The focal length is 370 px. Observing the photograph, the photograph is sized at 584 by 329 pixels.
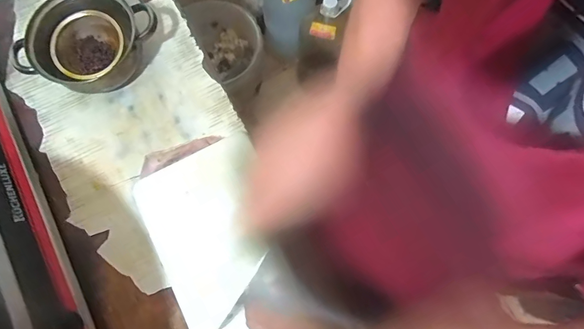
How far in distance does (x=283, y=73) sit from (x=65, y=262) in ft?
3.69

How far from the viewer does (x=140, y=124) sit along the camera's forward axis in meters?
0.58

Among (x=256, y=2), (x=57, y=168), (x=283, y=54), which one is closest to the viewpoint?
(x=57, y=168)

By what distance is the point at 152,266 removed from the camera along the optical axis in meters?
0.53

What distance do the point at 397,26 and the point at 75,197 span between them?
1.679 feet

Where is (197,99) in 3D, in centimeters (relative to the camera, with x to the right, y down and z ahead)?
(-16.0, -10.8, 60.4)

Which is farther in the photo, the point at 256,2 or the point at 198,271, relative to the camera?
the point at 256,2

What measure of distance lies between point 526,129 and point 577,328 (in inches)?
5.37

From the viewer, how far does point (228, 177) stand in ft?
1.88

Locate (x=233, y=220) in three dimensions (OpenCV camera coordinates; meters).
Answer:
(-0.091, 0.086, 0.561)

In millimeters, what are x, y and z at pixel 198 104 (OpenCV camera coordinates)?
(-157, -101, 602)

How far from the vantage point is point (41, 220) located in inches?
20.48

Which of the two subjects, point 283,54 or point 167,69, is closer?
point 167,69

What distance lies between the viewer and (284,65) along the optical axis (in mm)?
1456

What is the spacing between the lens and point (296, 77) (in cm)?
148.1

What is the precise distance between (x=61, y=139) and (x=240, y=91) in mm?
641

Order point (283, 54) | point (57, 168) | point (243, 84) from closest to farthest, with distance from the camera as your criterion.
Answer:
point (57, 168) < point (243, 84) < point (283, 54)

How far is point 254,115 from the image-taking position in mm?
1483

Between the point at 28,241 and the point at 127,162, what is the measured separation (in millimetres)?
174

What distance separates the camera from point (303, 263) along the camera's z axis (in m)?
0.46

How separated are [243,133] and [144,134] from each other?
15.8cm

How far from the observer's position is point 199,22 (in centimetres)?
117.3

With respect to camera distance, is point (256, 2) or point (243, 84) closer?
point (243, 84)
